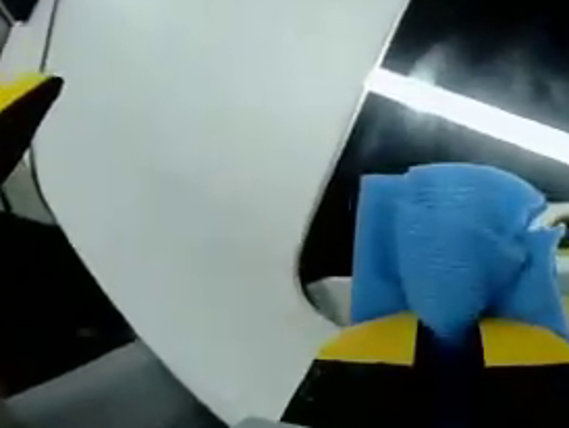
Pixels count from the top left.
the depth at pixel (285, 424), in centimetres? Roughly 7 cm
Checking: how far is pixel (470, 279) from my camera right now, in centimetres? Roughly 9 cm
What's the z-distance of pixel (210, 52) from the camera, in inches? Roughly 8 in
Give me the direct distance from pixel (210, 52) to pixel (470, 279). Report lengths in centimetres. Roughly 17 cm
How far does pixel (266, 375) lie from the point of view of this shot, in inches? Roughly 7 in
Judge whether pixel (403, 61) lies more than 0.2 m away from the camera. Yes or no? No
